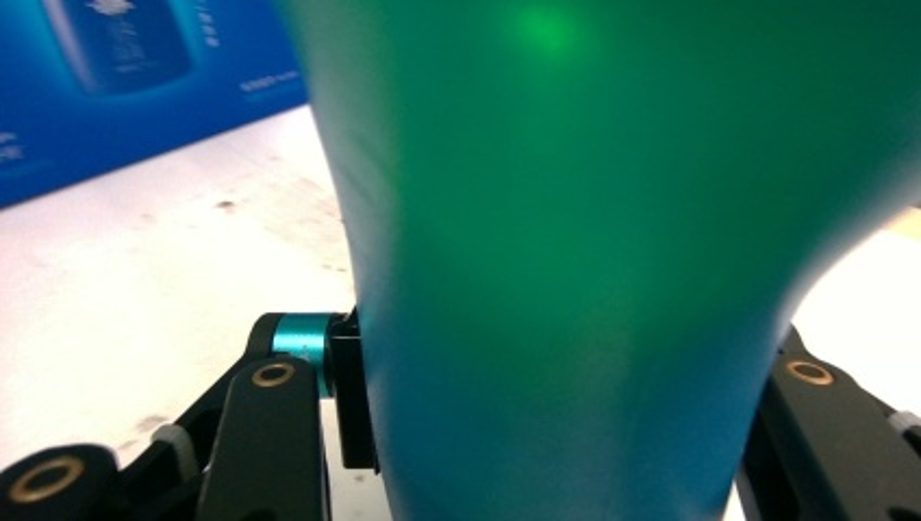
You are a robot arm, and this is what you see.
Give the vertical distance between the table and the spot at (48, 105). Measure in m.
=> 0.051 m
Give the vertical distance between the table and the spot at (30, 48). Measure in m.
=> 0.081 m
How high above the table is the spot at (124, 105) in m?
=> 0.040 m
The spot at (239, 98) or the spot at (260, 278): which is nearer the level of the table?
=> the spot at (260, 278)
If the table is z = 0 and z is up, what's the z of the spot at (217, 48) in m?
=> 0.061 m
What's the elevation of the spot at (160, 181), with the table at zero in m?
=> 0.000 m
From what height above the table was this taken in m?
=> 0.170 m
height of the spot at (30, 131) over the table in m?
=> 0.041 m
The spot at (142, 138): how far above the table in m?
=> 0.017 m
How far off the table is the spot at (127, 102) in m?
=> 0.042 m
